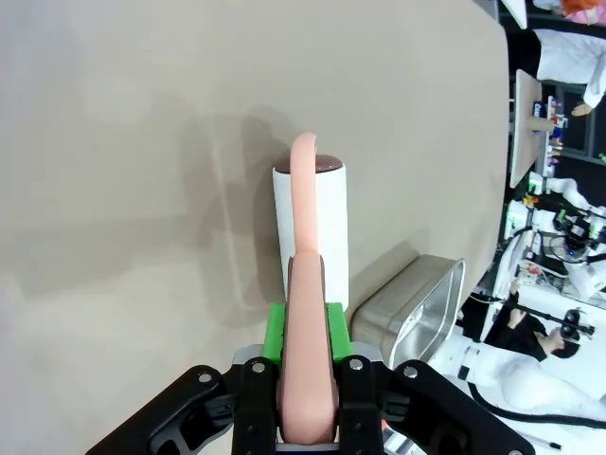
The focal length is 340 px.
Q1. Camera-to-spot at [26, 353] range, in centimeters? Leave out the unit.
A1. 12.2

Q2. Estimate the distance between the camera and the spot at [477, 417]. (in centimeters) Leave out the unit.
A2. 7.8

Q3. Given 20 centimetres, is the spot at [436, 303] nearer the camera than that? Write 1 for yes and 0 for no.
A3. 0

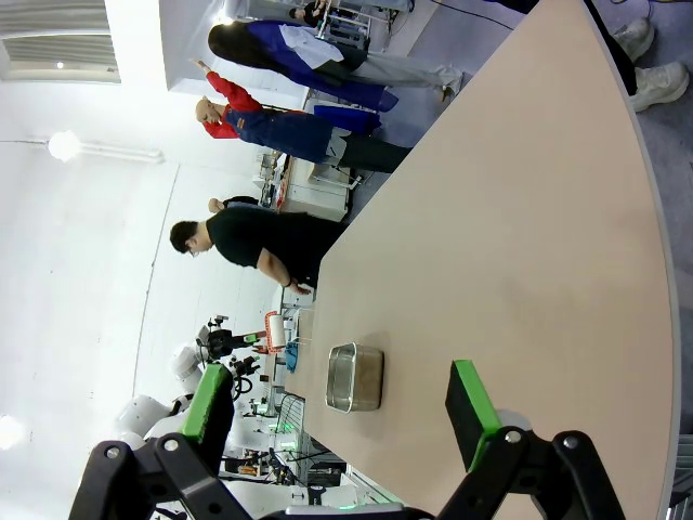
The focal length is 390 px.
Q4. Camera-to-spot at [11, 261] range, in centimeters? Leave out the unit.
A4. 379.7

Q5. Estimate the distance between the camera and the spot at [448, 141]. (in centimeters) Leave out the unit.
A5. 57.2

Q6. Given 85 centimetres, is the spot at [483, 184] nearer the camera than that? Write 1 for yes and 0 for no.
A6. 1

